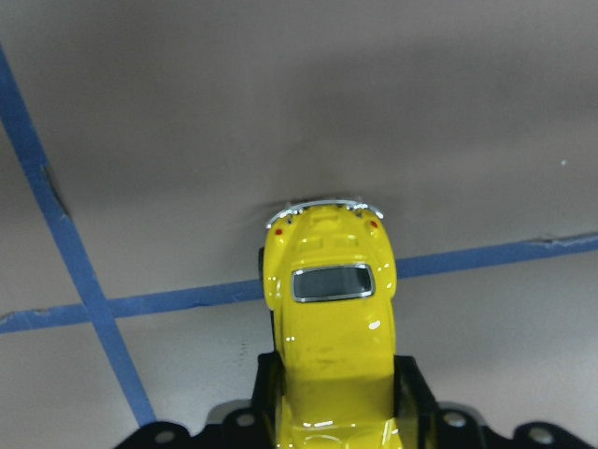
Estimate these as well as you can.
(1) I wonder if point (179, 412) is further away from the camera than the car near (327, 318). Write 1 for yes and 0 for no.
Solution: 1
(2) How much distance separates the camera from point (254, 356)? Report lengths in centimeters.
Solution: 20.0 centimeters
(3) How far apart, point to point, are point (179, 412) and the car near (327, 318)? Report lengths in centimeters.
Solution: 12.0 centimeters
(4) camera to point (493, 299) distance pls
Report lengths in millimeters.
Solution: 192 millimeters
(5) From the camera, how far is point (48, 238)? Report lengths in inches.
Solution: 6.6 inches
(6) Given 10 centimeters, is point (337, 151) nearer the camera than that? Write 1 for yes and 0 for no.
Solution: 0
